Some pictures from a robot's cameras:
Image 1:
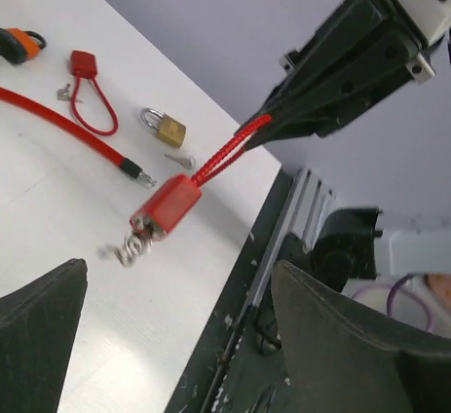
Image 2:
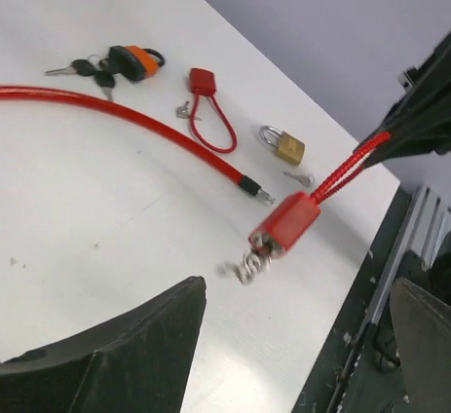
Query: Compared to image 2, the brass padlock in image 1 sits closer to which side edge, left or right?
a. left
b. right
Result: a.
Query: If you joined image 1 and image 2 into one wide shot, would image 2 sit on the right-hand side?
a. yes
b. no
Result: b.
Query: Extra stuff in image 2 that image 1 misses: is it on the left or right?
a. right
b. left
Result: b.
